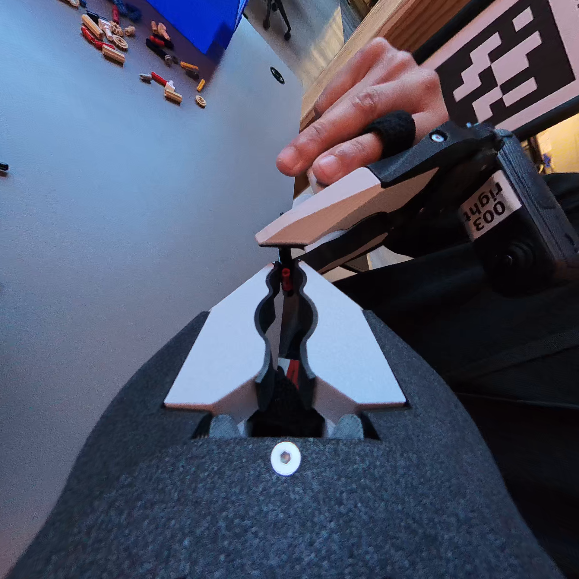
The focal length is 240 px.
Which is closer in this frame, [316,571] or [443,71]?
[316,571]

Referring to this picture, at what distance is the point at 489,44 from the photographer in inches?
15.91

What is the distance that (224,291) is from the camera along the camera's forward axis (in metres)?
0.226

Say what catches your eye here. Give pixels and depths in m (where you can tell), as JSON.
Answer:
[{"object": "white table", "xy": [94, 250], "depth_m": 0.168}, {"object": "pale wooden panel", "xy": [369, 41]}]

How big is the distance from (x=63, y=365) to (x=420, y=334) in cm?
32.1

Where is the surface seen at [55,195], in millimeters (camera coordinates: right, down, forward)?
(-157, -63, 163)

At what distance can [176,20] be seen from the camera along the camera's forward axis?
0.297m

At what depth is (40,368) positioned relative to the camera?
0.132 m

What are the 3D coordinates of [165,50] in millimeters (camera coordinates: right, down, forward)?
(-143, -276, 280)

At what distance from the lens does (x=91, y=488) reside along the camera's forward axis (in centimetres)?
4.9

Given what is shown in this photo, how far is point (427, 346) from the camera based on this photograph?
0.280m

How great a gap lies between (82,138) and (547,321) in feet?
1.411

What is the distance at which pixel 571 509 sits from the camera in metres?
0.182

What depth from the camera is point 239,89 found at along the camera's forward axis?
35.5 centimetres

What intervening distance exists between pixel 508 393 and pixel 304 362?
264mm

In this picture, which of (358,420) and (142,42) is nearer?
(358,420)

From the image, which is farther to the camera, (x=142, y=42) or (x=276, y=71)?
(x=276, y=71)

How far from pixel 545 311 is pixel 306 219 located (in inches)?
10.69
